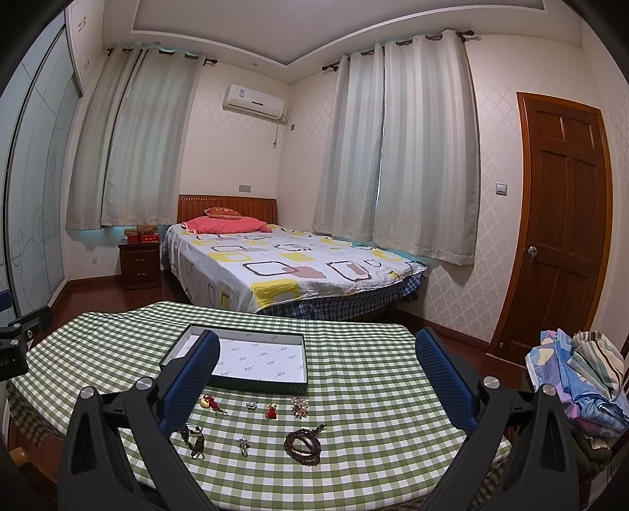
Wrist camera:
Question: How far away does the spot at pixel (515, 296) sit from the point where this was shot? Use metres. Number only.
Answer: 1.280

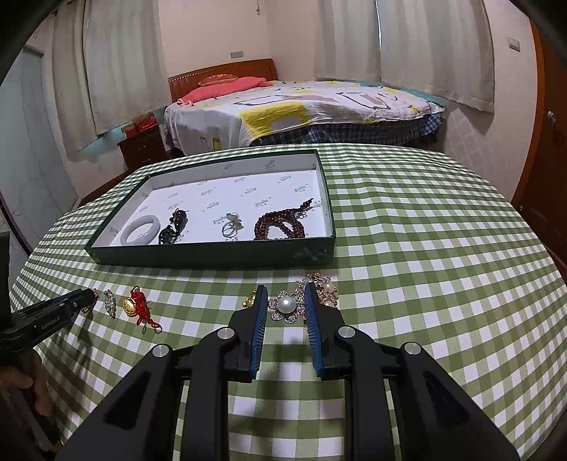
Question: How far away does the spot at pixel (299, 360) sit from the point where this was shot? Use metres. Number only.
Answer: 0.137

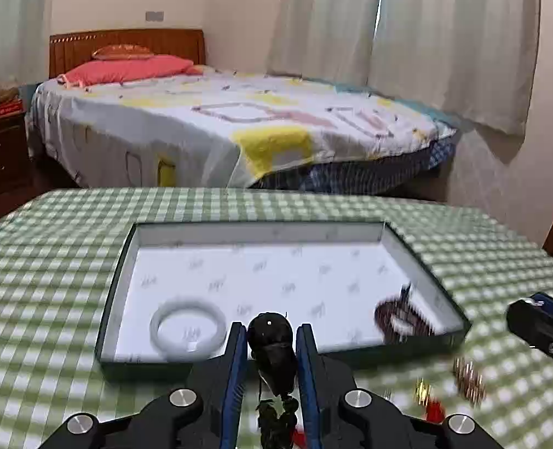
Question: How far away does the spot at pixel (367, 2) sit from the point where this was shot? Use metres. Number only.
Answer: 1.591

